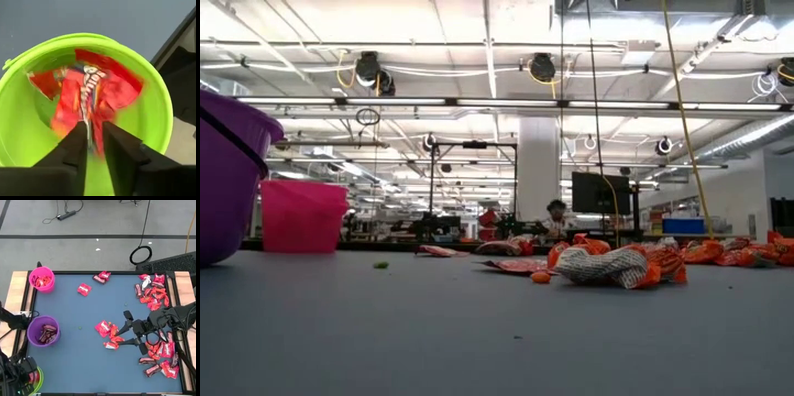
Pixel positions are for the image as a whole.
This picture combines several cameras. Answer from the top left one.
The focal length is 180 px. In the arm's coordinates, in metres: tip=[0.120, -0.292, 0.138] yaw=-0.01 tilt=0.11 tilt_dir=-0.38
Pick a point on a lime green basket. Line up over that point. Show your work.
Lime green basket: pixel (24, 128)
Spot straight below the gripper: (73, 74)
Offset right in the image ≈ -0.056 m
Offset up in the image ≈ -0.032 m
Image right, in the arm's axes = (cos(yaw), sin(yaw)) = (cos(-0.01), sin(-0.01)) = (1.000, -0.010)
Image up, in the arm's axes = (-sin(yaw), cos(yaw)) = (0.010, 1.000)
Move = offset right × image right + offset up × image up = -0.056 × (1.000, -0.010) + (-0.032) × (0.010, 1.000) = (-0.056, -0.031) m
Target = tip + move = (0.120, -0.292) + (-0.056, -0.031) = (0.064, -0.323) m
Length of the move = √((-0.056)² + (-0.031)²) = 0.064 m
Lined up before moving (within 0.02 m)? 0.064 ≥ 0.02, so no
